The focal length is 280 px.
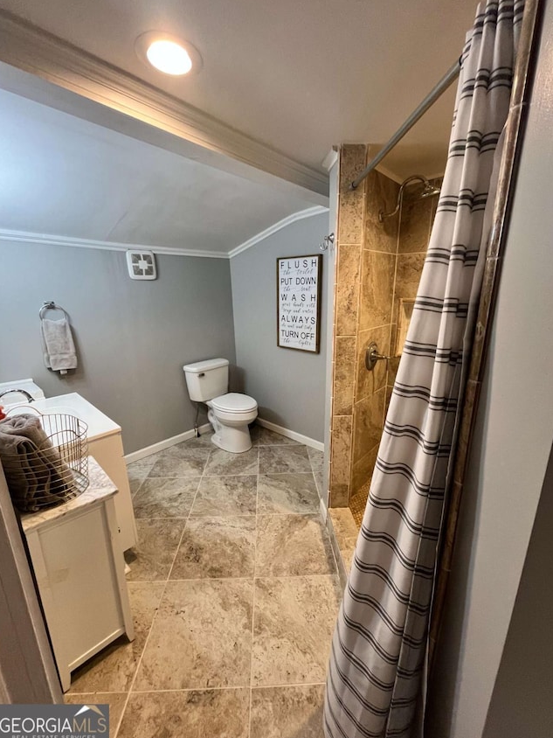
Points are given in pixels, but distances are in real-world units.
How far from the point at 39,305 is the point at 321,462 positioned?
239 centimetres

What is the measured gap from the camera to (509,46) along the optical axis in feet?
1.58

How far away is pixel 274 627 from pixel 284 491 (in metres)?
0.88

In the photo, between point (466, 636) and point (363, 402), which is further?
point (363, 402)

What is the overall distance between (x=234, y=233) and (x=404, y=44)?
5.79ft

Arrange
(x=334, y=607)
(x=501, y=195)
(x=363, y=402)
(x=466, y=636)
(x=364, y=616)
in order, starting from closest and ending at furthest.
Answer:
1. (x=501, y=195)
2. (x=466, y=636)
3. (x=364, y=616)
4. (x=334, y=607)
5. (x=363, y=402)

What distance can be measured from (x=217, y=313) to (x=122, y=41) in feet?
6.96

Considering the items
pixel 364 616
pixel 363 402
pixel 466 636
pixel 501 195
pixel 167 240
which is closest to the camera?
pixel 501 195

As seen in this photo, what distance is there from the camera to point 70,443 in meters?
1.16

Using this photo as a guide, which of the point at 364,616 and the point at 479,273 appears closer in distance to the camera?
the point at 479,273

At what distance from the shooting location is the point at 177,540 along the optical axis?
5.55ft

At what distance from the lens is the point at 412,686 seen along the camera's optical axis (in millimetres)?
670

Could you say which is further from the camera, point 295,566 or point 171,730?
point 295,566

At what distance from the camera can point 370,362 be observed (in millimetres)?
1690

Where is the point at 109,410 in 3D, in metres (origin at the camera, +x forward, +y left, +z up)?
(2.28, 1.35, -0.34)

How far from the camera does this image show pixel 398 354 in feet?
6.44

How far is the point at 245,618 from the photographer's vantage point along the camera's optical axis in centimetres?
128

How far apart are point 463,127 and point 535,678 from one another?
98 centimetres

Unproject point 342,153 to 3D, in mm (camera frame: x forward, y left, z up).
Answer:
(1317, -311, 1008)

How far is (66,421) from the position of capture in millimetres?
1464

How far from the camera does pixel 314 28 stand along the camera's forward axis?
0.71 m

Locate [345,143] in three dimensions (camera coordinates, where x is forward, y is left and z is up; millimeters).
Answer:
(1293, -317, 1034)

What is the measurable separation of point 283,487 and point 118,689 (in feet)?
4.25
